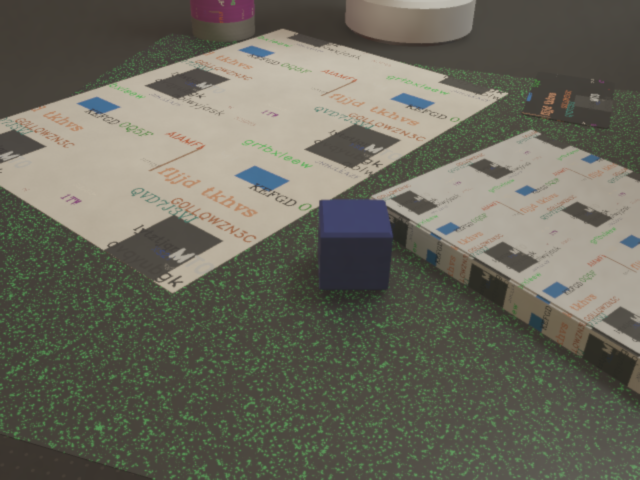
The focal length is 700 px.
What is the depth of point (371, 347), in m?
0.26
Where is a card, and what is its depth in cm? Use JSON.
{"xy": [570, 100], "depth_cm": 47.0}
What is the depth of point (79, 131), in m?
0.41
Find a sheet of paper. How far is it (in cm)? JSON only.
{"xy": [223, 147], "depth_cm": 40.1}
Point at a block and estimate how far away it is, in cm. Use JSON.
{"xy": [354, 244], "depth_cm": 27.8}
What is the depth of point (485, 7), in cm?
66.3
